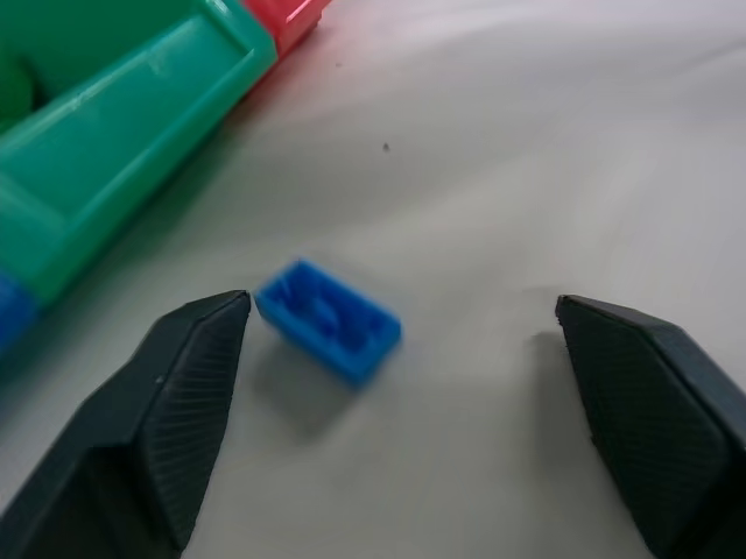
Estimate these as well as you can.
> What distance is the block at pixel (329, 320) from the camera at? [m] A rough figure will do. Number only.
0.10
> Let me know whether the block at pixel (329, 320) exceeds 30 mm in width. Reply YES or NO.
NO
